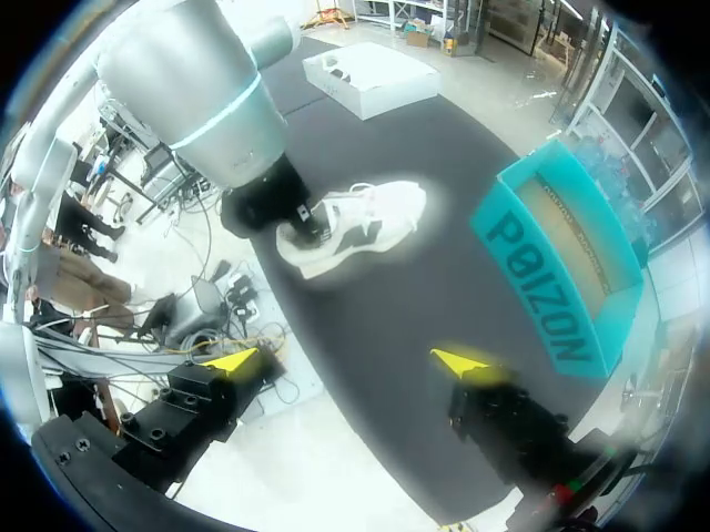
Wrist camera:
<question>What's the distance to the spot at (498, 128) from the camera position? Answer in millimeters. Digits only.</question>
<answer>466</answer>
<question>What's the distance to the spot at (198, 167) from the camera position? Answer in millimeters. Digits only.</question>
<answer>157</answer>
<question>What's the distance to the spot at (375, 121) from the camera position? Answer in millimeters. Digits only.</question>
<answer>544</answer>
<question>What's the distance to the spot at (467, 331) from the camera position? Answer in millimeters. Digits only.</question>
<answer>375</answer>
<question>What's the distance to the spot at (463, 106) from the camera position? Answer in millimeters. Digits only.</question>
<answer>524</answer>
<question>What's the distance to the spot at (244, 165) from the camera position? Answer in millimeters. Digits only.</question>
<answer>171</answer>
